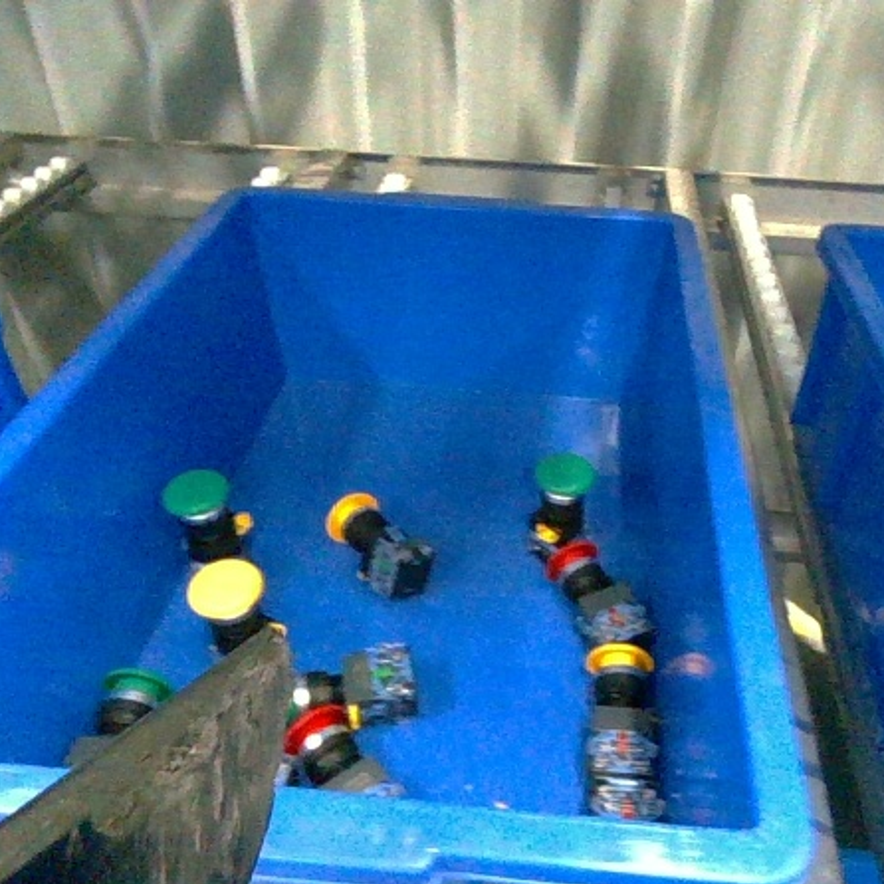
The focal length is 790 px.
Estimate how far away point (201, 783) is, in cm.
7.7
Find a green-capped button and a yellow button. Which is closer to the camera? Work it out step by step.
Green-capped button: at (195, 494), depth ~ 49.2 cm
Yellow button: at (226, 585), depth ~ 44.7 cm
Comparison: 44.7 < 49.2
Closer to the camera: yellow button
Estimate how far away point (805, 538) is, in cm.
56.1
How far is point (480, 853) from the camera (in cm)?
23.3
